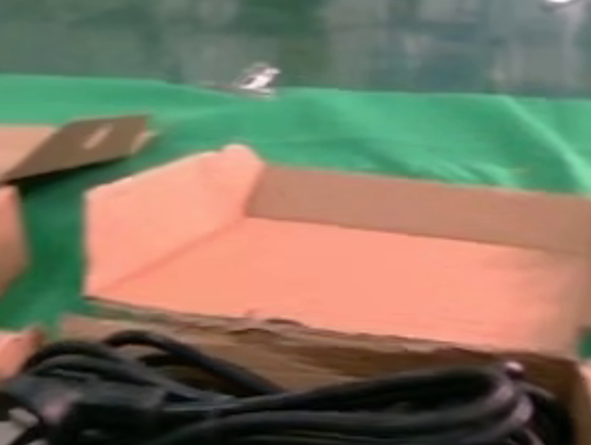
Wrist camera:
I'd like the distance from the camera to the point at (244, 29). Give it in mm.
3483
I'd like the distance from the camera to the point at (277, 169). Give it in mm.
567
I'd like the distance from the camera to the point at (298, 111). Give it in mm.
712
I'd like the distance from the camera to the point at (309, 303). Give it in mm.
410
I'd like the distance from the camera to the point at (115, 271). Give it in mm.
432
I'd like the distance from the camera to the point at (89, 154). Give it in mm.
576
